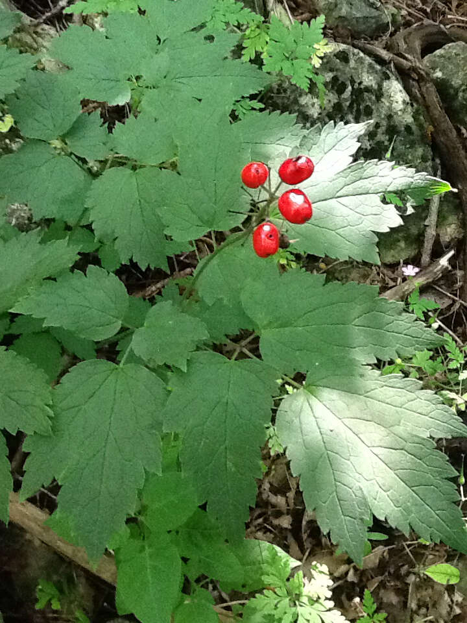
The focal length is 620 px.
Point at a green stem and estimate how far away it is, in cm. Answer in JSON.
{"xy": [212, 256], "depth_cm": 33.8}
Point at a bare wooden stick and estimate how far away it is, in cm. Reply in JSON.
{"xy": [55, 541], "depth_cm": 38.9}
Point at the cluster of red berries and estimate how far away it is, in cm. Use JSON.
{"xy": [285, 202], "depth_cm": 29.3}
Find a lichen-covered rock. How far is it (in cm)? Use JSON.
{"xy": [362, 104], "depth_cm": 55.6}
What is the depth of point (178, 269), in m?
0.50
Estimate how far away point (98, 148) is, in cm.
37.8
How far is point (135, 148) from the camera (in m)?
0.36
